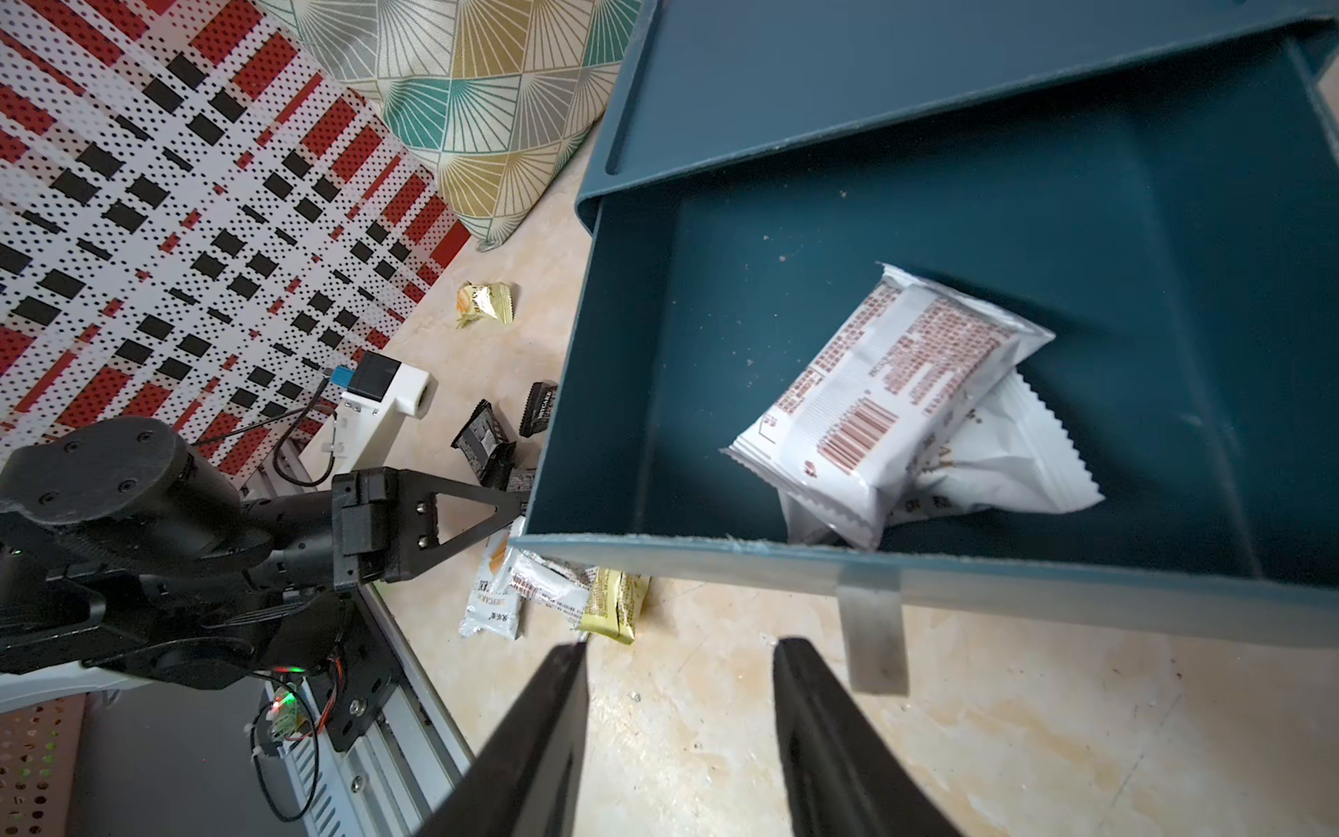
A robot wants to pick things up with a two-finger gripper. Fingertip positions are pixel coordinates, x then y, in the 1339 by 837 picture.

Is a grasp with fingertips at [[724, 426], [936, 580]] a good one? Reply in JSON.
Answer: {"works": true}

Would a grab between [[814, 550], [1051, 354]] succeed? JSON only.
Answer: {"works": true}

